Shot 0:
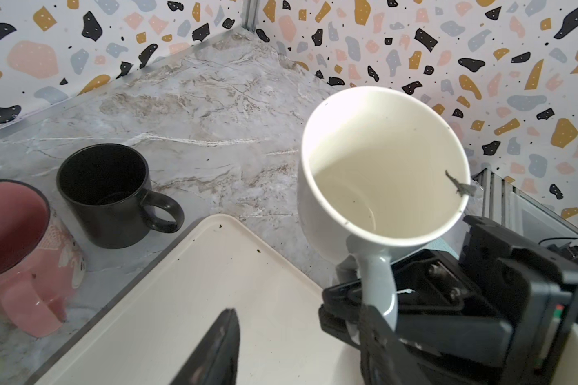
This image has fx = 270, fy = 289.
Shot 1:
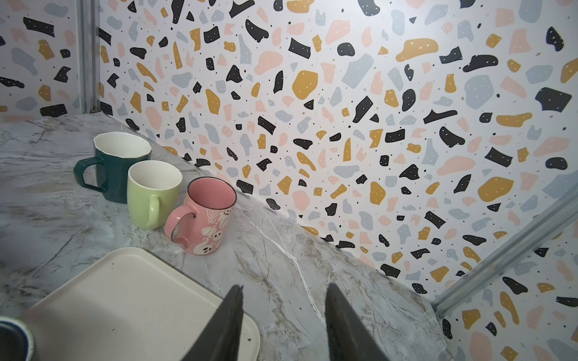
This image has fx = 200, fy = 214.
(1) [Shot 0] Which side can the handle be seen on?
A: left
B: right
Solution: A
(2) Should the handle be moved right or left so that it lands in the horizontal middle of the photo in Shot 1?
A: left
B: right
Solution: B
